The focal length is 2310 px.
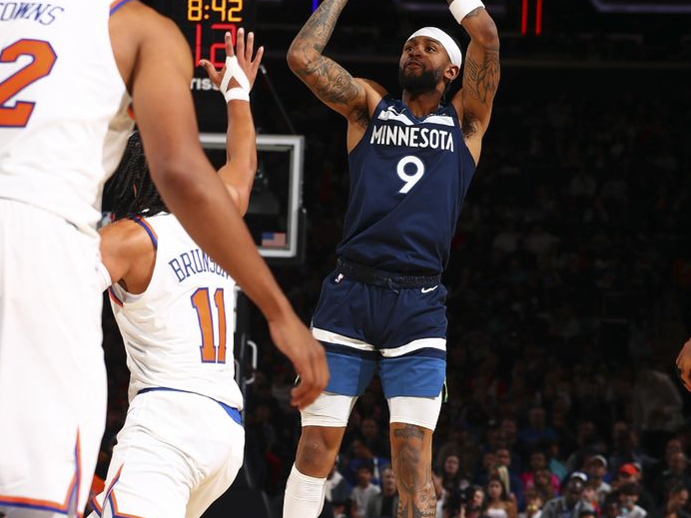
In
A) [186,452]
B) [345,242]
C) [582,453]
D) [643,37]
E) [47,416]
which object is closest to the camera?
[47,416]

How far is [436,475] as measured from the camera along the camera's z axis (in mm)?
21783

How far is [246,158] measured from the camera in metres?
8.29

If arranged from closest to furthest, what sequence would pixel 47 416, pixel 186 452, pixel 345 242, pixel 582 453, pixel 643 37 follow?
pixel 47 416 → pixel 186 452 → pixel 345 242 → pixel 582 453 → pixel 643 37

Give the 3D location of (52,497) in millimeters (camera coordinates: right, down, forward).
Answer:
(-596, 485, 4690)

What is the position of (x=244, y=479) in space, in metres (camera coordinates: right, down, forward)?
(-0.74, 1.61, 16.80)

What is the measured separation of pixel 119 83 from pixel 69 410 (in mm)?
816

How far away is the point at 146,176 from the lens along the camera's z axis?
822cm

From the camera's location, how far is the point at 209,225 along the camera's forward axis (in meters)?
4.96

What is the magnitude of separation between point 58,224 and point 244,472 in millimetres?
12401

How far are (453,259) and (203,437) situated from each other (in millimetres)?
25269

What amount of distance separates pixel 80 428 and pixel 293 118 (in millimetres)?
32816

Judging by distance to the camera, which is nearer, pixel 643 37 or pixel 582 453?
pixel 582 453

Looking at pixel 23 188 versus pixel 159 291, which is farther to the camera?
pixel 159 291

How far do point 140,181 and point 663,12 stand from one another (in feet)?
84.6

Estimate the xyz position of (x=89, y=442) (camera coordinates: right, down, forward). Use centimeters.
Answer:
(-54, 39, 487)

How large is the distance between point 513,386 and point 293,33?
31.0 ft

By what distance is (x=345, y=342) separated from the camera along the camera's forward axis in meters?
9.95

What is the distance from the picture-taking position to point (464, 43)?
114 feet

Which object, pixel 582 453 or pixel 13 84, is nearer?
pixel 13 84

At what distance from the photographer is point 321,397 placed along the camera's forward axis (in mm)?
9868

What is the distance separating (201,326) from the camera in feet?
25.7

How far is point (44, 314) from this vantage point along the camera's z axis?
4763 millimetres
